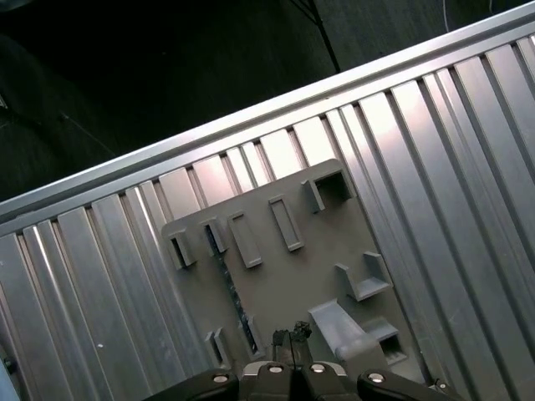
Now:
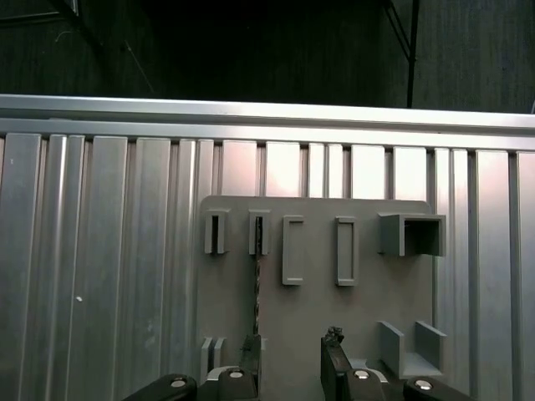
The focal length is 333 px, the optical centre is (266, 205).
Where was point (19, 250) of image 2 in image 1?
[37, 327]
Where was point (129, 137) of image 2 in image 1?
[84, 205]
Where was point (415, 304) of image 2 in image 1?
[357, 240]
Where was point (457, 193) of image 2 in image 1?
[357, 141]
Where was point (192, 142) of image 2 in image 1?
[135, 188]
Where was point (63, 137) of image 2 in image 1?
[33, 227]
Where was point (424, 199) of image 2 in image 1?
[333, 156]
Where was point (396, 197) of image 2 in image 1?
[311, 164]
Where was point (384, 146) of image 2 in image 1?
[285, 128]
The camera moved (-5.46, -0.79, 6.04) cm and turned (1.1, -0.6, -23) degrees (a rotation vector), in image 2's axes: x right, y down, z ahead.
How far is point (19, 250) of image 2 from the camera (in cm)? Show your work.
Same point in image 1: (37, 327)
Lens distortion: small
Without the rotation = (37, 327) rotated by (-1.1, 0.6, 23) degrees = (11, 235)
Parallax in y = 235 - 250 = -15 px
Pixels from centre = 235 - 205 = 30 px
Depth = (focal length * move down - pixels from centre * move ahead) / parallax = (333 * (-0.79) - 30 * 6.04) / (-15) = (-263.07 - 181.2) / (-15) = -444.27 / (-15) = 29.6 cm
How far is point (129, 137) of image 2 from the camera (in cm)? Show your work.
Same point in image 1: (84, 205)
Lens distortion: small
Without the rotation = (84, 205) rotated by (-1.1, 0.6, 23) degrees = (102, 141)
Parallax in x = 102 - 129 = -27 px
Pixels from centre = 102 - 266 = -164 px
Depth = (focal length * move right - pixels from centre * move ahead) / parallax = (333 * (-5.46) - (-164) * 6.04) / (-27) = (-1818.18 - (-990.56)) / (-27) = -827.62 / (-27) = 30.7 cm
